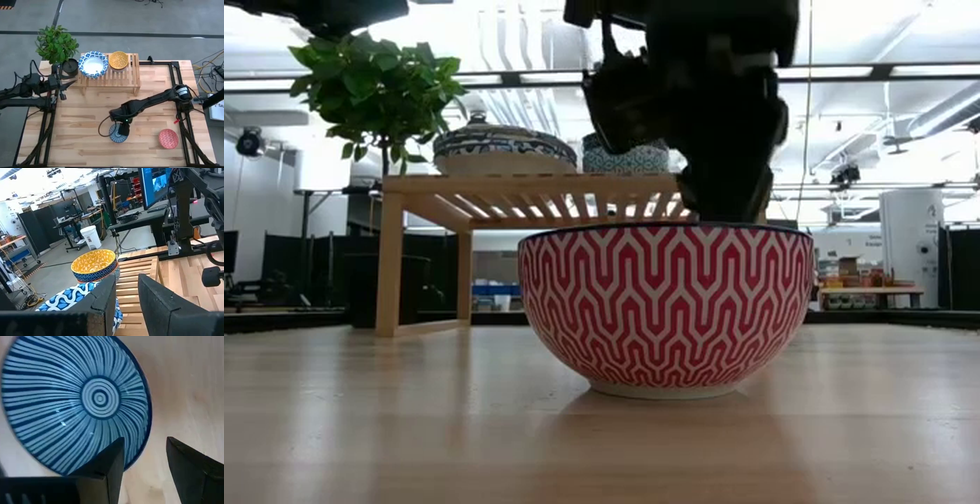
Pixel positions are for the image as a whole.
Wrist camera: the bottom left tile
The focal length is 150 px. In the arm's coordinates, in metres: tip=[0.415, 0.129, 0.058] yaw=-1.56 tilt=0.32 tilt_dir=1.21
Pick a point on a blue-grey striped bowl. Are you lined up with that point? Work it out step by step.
Blue-grey striped bowl: at (75, 401)
Where the gripper would land: (160, 423)
Gap right in the image ≈ -0.087 m
Gap up in the image ≈ 0.025 m
Image right, in the arm's axes = (cos(yaw), sin(yaw)) = (cos(-1.56), sin(-1.56)) = (0.011, -1.000)
Image up, in the arm's axes = (-sin(yaw), cos(yaw)) = (1.000, 0.011)
Move = gap right × image right + gap up × image up = -0.087 × (0.011, -1.000) + 0.025 × (1.000, 0.011) = (0.024, 0.087) m
Target = tip + move = (0.415, 0.129) + (0.024, 0.087) = (0.439, 0.216) m
Length of the move = √(0.024² + 0.087²) = 0.090 m
Lined up (within 0.02 m)? 0.090 ≥ 0.02, so no
